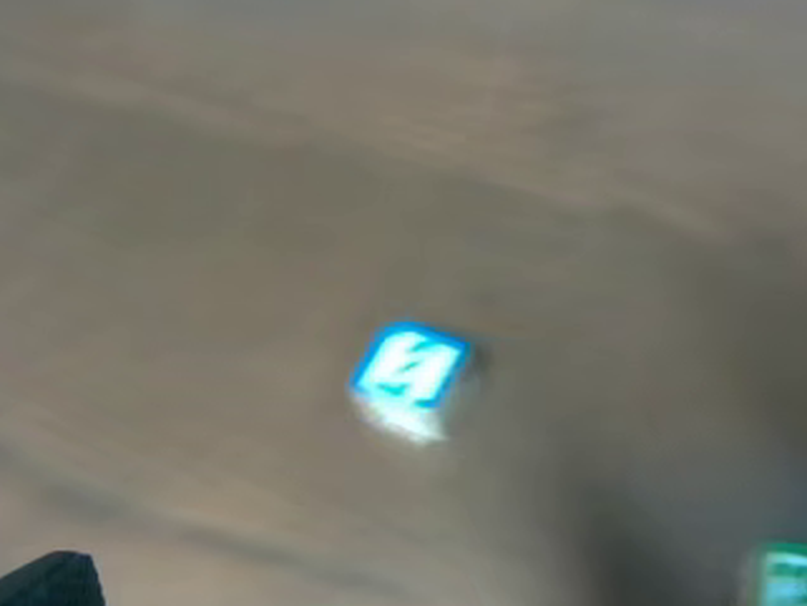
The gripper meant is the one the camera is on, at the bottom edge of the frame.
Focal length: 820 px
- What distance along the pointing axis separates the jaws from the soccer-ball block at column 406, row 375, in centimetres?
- 18.7 centimetres
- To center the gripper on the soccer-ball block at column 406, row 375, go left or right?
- Left
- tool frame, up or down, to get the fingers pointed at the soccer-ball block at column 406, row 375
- Down
